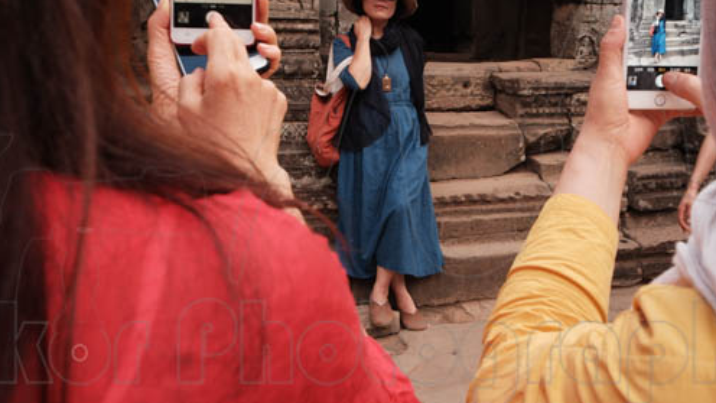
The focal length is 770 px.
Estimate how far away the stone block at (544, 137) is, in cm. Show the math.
Opposite edges: (523, 137), (575, 132)
Real size: about 33.8 cm
Size in pixels = sqrt((575 - 523)^2 + (137 - 132)^2) = 52 px
Distance from the camera = focal length * real size / size in pixels = 770 * 33.8 / 52 = 500.5 cm
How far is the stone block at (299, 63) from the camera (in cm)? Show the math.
Opposite edges: (280, 63), (326, 63)
Real size: about 26.2 cm
Size in pixels = 326 - 280 = 46 px
Distance from the camera = focal length * real size / size in pixels = 770 * 26.2 / 46 = 438.6 cm
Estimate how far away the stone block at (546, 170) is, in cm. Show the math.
Opposite edges: (567, 151), (551, 191)
Real size: about 26.6 cm
Size in pixels = sqrt((567 - 551)^2 + (191 - 151)^2) = 43 px
Distance from the camera = focal length * real size / size in pixels = 770 * 26.6 / 43 = 476.3 cm
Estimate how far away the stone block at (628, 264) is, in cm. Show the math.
Opposite edges: (620, 234), (620, 286)
Real size: about 32.4 cm
Size in pixels = 286 - 234 = 52 px
Distance from the camera = focal length * real size / size in pixels = 770 * 32.4 / 52 = 479.8 cm
